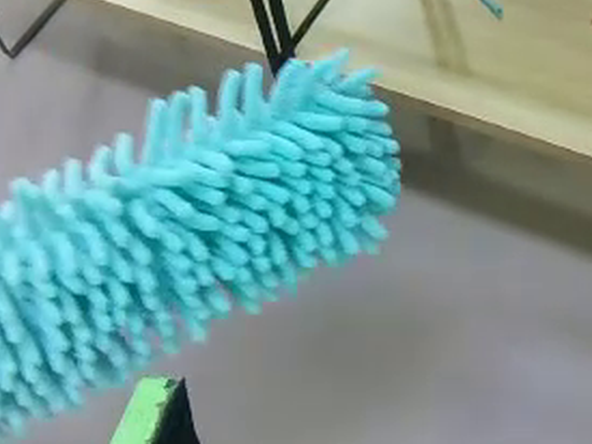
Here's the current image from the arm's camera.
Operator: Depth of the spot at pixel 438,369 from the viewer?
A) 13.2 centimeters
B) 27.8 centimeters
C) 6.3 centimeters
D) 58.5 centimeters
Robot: D
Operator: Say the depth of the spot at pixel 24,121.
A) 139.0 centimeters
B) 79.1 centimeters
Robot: B
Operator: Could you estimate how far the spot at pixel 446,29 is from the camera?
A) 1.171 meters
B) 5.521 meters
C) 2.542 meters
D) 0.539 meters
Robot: D
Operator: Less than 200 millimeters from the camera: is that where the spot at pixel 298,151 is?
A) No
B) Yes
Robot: A
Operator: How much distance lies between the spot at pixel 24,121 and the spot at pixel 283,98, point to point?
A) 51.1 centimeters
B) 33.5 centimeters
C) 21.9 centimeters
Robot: A
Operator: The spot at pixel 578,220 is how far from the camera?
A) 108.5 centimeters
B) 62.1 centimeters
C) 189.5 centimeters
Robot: B
